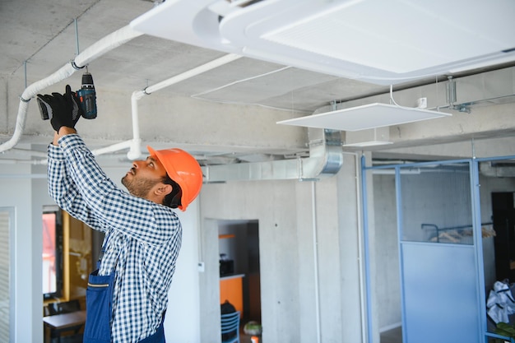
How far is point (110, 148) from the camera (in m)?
3.623
